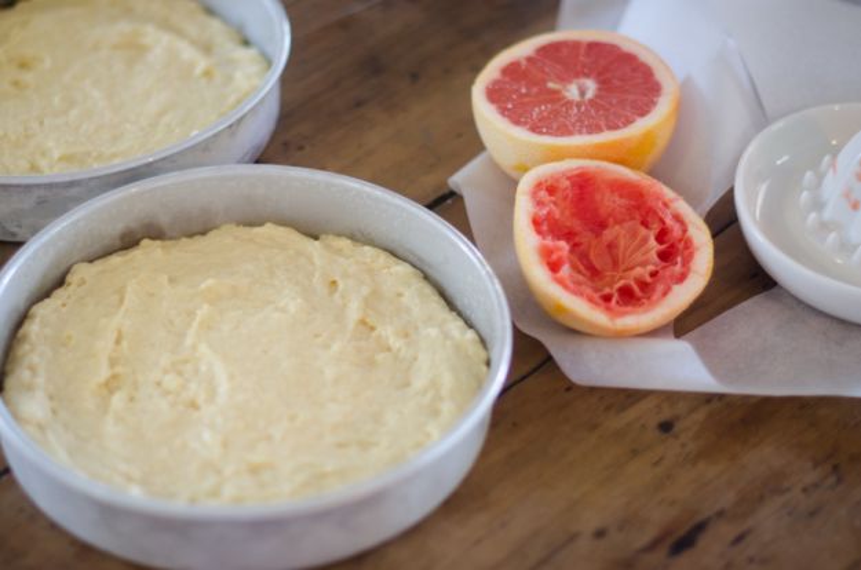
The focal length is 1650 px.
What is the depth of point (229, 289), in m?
0.723
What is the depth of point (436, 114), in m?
0.855
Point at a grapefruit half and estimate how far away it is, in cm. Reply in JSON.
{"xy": [575, 102], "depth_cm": 79.6}
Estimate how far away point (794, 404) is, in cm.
72.1
